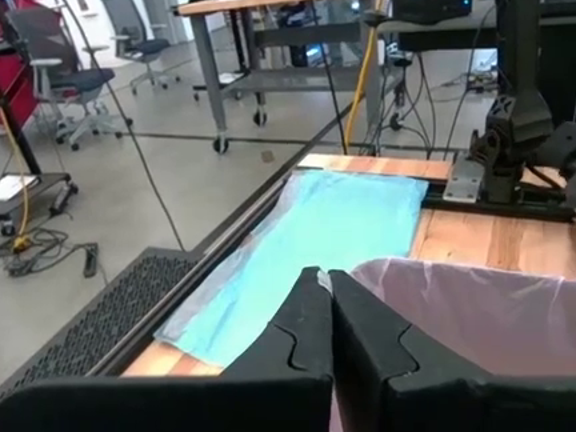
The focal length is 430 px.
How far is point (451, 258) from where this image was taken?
23.71 inches

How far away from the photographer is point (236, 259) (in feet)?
2.150

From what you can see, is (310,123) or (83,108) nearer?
(310,123)

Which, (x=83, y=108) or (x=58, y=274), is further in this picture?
(x=83, y=108)

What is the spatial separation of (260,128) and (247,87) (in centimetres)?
39.8

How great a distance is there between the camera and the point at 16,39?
2.510 m

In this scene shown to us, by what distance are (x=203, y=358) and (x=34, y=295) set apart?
1947mm

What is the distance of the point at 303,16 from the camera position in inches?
128.62

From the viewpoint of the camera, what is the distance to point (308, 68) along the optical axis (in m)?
3.430

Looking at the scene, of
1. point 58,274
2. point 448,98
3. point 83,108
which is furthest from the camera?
point 83,108

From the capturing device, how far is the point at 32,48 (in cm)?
346.2

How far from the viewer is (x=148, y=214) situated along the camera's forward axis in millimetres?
2605

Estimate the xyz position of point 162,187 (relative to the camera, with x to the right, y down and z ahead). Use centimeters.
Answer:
(-84.1, -19.1, 289.0)

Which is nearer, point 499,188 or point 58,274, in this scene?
point 499,188

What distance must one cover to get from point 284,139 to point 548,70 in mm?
2522

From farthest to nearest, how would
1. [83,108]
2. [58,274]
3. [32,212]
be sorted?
[83,108]
[32,212]
[58,274]

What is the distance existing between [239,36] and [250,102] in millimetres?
735

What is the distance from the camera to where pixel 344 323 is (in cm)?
7.9

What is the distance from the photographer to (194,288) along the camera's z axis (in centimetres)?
61.4

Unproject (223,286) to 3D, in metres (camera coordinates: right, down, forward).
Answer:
(-0.091, 0.098, 0.606)

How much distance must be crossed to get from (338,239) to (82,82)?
365.0cm

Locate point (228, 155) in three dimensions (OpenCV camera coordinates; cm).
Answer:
(-43.8, -44.7, 319.4)

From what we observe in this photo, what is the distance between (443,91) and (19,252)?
3.177 metres
